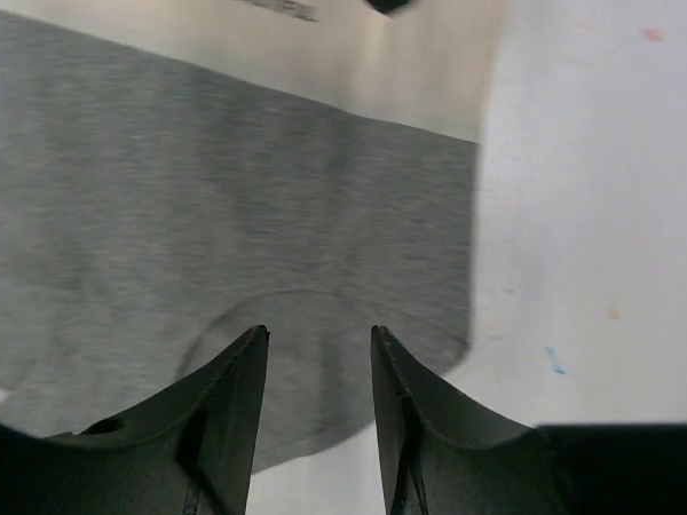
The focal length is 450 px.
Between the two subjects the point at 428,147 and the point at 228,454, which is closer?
the point at 228,454

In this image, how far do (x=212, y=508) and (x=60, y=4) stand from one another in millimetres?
246

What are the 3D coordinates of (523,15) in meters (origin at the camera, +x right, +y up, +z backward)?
(0.084, 0.112, -0.204)

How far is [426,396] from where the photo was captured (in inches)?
3.43

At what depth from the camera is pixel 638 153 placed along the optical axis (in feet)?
0.683

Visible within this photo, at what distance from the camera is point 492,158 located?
8.38 inches

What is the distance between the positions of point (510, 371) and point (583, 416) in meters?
0.045

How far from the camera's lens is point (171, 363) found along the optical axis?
0.772ft

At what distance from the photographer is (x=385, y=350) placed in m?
0.117

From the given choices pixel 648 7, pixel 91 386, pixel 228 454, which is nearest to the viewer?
pixel 228 454

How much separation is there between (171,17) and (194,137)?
58mm

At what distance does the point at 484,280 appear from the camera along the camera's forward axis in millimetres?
220

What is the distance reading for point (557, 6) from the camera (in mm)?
203

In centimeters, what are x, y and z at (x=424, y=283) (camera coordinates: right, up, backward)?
(4.0, -1.3, -22.2)

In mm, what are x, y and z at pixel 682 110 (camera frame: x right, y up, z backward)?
(158, 68, -205)

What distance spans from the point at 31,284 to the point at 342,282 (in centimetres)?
16.6

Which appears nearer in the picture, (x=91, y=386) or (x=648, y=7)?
(x=648, y=7)

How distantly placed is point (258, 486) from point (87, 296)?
0.137 metres

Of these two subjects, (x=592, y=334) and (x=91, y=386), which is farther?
(x=91, y=386)

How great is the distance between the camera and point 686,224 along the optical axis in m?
0.210

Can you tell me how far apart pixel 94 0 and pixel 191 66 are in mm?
57

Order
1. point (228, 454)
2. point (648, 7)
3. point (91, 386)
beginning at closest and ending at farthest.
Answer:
point (228, 454), point (648, 7), point (91, 386)

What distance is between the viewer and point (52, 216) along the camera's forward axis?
22.8cm
